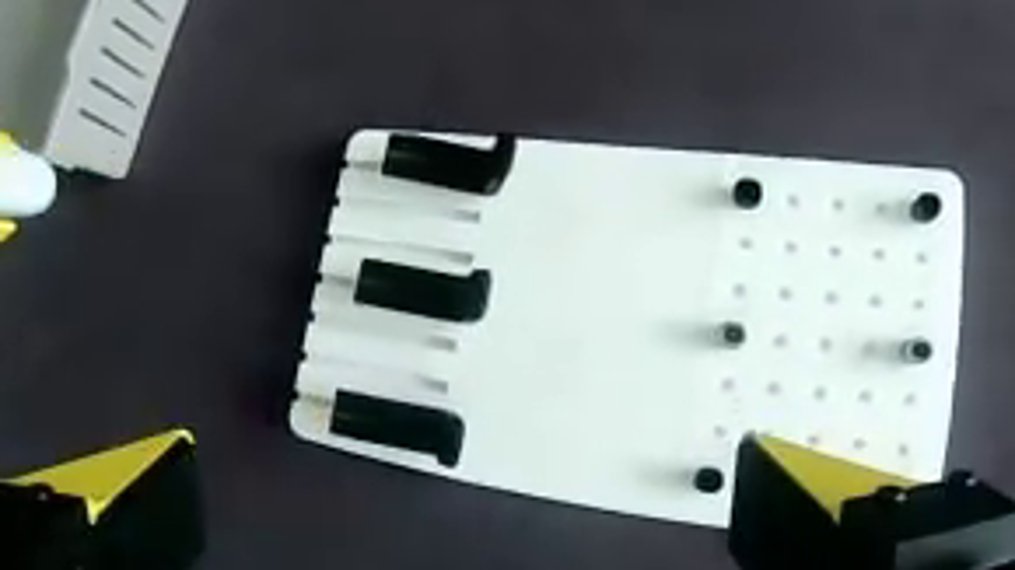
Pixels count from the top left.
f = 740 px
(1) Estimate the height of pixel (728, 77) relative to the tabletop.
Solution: 0.000 metres
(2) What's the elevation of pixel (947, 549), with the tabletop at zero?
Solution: 0.239 metres
